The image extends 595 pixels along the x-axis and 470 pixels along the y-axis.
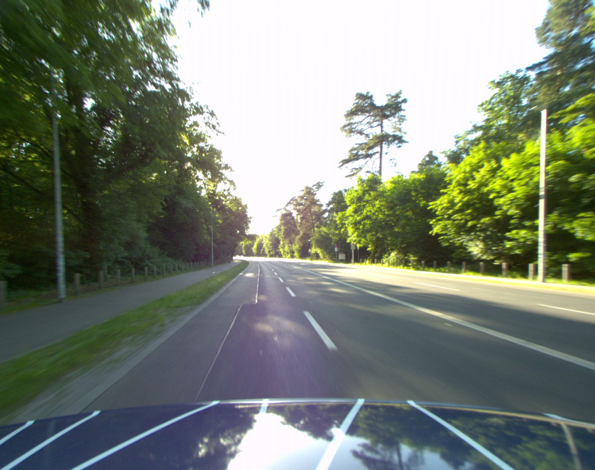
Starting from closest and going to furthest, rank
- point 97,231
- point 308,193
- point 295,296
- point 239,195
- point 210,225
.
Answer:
point 295,296 → point 97,231 → point 210,225 → point 239,195 → point 308,193

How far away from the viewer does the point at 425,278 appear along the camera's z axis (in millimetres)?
17364

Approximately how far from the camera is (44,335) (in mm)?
5432

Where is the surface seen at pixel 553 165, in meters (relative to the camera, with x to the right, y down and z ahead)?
(13.28, -3.56, 16.90)

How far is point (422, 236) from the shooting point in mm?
28798

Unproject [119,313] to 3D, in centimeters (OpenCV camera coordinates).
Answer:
(-543, 235, 780)

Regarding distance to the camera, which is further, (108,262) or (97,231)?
(108,262)

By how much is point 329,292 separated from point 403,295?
9.27 feet

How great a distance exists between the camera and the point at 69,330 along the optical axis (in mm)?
5796

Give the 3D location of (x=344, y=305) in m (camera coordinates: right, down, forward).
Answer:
(1.43, 2.28, 9.08)

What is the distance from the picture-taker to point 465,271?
21522 mm

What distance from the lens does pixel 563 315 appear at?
24.6 ft

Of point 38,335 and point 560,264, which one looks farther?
point 560,264

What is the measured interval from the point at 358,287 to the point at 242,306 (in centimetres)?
671

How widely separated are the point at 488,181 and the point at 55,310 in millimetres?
24452

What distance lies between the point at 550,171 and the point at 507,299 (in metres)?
11.0

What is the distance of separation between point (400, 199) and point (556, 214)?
15.4 m

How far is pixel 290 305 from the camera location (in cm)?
932

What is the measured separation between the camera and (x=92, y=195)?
13398mm

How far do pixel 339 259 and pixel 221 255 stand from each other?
25.1 m

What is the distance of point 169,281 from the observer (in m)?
17.6

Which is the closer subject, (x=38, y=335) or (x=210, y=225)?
(x=38, y=335)

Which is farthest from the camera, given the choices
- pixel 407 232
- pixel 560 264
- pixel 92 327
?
pixel 407 232
